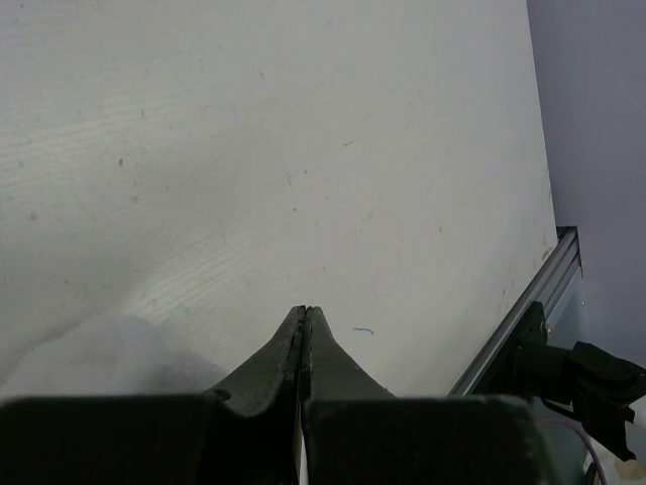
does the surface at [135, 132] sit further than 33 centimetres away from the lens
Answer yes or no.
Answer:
no
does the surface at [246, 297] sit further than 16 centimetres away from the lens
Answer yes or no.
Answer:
yes
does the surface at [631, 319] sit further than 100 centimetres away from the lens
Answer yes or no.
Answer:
no
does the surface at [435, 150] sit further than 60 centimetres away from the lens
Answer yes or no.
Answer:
no
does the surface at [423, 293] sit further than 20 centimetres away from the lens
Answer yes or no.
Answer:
yes
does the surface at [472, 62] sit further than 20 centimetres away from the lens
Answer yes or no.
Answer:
yes
